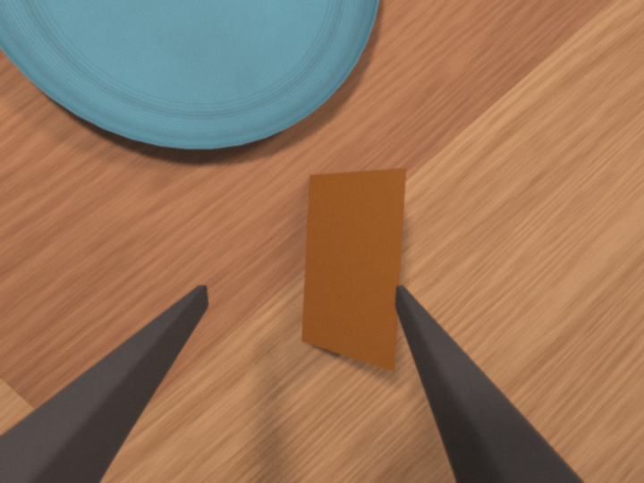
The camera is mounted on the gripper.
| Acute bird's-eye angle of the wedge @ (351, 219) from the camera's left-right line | 87° |
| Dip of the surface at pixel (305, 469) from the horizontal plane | 0° |
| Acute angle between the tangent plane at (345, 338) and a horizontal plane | 52° |
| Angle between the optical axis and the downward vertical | 11° |
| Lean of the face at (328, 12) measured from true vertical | 77° |
